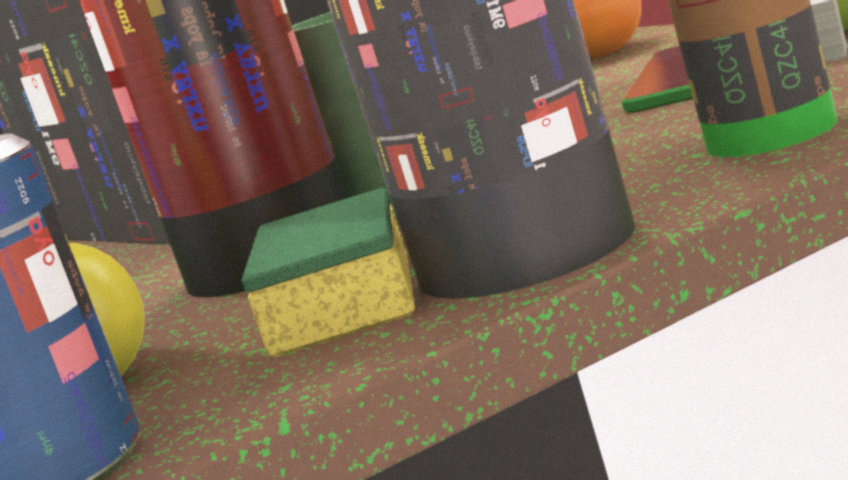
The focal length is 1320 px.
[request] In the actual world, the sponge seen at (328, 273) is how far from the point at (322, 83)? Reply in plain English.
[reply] Just about 0.181 meters.
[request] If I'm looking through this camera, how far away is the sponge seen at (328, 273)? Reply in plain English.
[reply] I'd say 0.479 meters.
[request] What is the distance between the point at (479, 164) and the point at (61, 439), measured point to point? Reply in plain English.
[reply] roughly 0.169 meters
